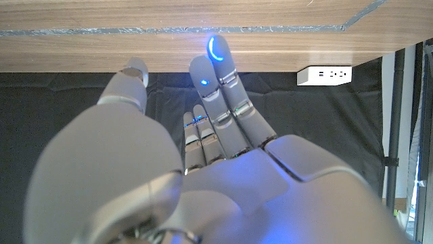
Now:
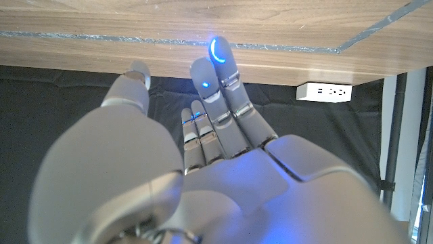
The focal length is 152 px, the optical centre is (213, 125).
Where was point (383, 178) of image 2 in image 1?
[386, 155]
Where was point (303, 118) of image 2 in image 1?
[305, 104]
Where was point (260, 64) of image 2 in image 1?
[262, 50]
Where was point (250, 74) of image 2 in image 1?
[252, 62]
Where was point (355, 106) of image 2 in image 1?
[356, 86]
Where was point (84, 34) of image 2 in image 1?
[82, 28]
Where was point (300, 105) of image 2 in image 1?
[301, 90]
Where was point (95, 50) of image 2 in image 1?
[91, 46]
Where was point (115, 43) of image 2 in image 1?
[114, 36]
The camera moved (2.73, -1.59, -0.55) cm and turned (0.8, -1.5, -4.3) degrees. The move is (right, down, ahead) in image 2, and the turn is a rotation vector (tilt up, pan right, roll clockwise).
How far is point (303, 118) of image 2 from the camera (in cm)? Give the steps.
Match in image 1: (305, 104)
Lens distortion: small
With the camera's turn undone = (305, 104) rotated by (-0.8, 1.5, 4.3) degrees = (312, 113)
Shift in x = 312 - 303 = 9 px, too small to triangulate
Depth ≈ 53.6 cm
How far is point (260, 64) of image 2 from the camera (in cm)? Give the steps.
Match in image 1: (262, 50)
Lens distortion: small, but non-square pixels can throw off triangulation
Depth ≈ 37.4 cm
